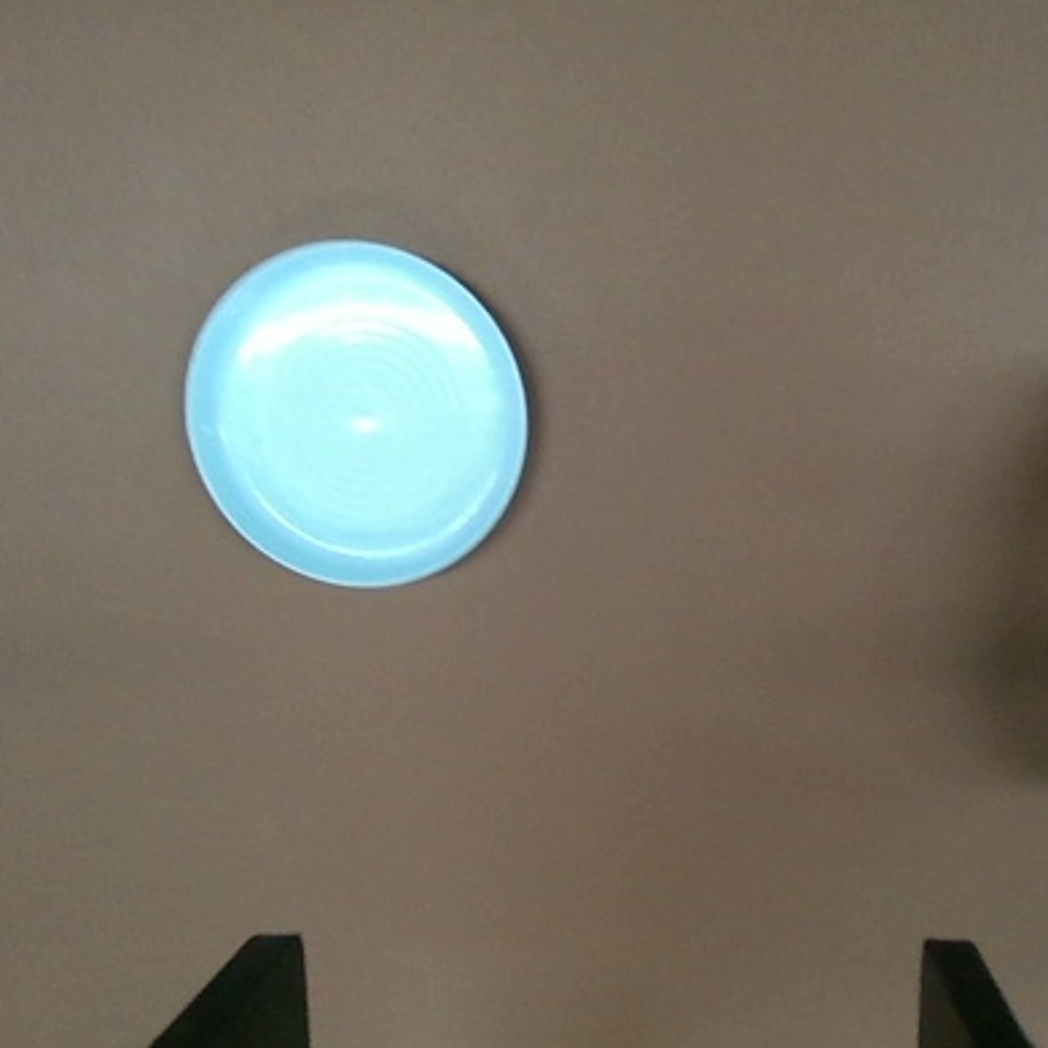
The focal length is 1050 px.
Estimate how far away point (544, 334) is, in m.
0.577
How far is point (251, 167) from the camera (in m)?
0.556
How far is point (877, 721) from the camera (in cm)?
62.8
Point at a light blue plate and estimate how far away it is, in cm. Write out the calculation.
Position in the image: (356, 393)
Endpoints: (356, 243), (356, 584)
Apparent size = 584 - 243 = 341 px
Actual size ~ 18.6 cm
Depth = focal length * actual size / apparent size = 1050 * 18.6 / 341 = 57.3 cm
